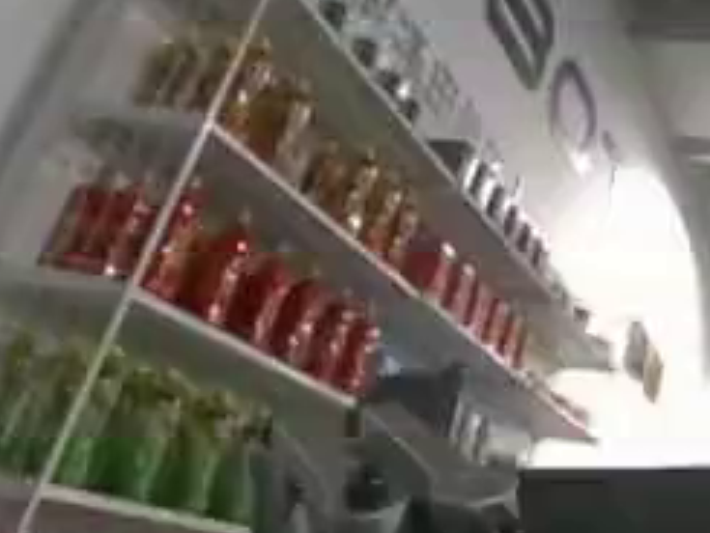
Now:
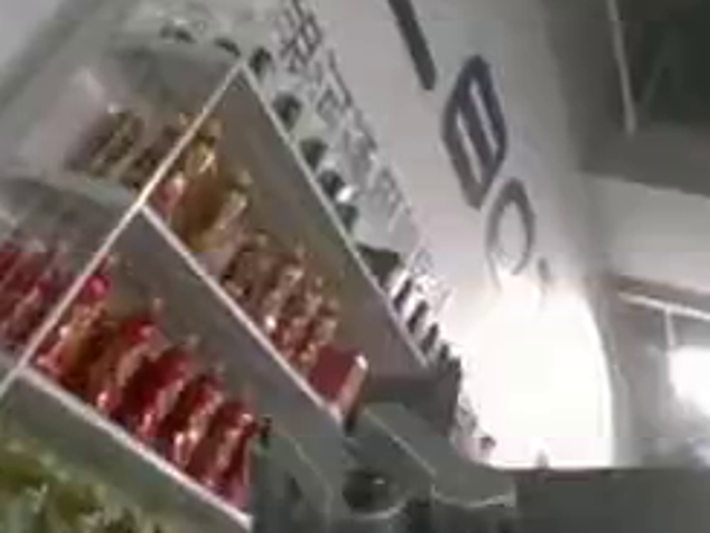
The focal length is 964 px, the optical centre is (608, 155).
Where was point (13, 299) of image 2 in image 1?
[113, 232]
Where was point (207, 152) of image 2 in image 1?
[262, 67]
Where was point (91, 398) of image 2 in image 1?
[202, 313]
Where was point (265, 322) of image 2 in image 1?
[350, 224]
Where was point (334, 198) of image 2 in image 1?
[395, 96]
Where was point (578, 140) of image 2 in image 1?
[624, 7]
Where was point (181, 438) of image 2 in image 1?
[294, 340]
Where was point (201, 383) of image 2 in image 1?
[302, 287]
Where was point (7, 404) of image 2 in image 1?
[127, 327]
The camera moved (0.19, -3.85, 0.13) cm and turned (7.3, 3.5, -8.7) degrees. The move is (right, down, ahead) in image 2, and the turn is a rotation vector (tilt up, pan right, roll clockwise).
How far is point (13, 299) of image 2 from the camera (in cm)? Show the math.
Match in image 1: (113, 232)
Lens distortion: too large to triangulate
Depth by eye ≈ 163.1 cm
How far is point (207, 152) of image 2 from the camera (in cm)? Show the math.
Match in image 1: (262, 67)
Lens distortion: small
Corrected for the turn = (262, 67) rotated by (-7.3, -3.5, 8.7) degrees = (205, 132)
Parallax in y = 132 - 152 = -20 px
Pixels from centre = 132 - 155 = -23 px
Depth = (focal length · move down - pixels from centre · move ahead) / parallax = (964 · (-3.85) - (-23) · 0.13) / (-20) = (-3711.4 - (-2.99)) / (-20) = -3708.41 / (-20) = 185.4 cm
